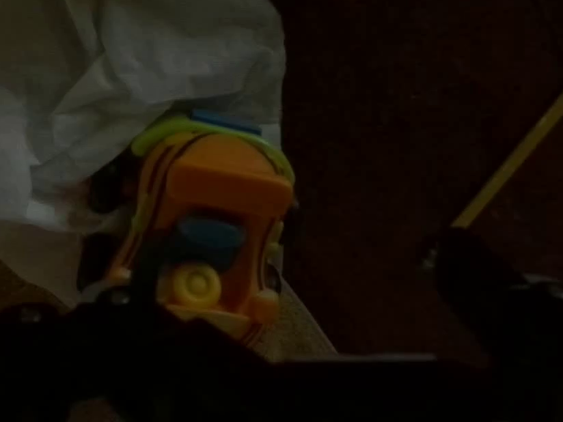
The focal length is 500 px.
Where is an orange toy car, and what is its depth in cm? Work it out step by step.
Location: (190, 257)
Endpoints: (94, 209), (281, 236)
Span in pixels = √((281 - 94)² + (236 - 209)²) = 189 px
True span ≈ 8.1 cm
Distance from the camera = focal length × true span / span in pixels = 500 × 8.1 / 189 = 21.4 cm
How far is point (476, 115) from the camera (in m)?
0.249
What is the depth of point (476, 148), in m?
0.256
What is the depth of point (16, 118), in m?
0.200
